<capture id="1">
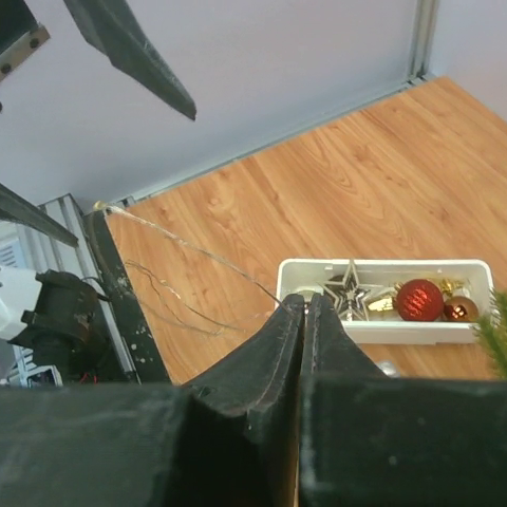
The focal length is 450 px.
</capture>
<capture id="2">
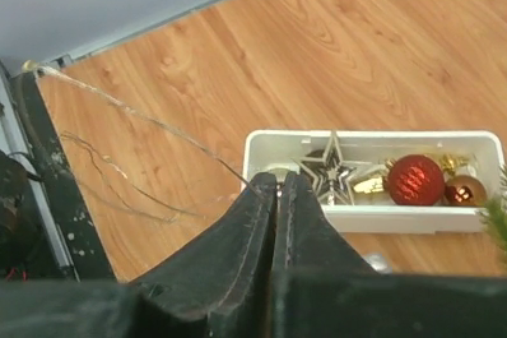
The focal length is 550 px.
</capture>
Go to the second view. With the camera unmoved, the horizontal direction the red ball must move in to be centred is left.
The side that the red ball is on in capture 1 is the right.
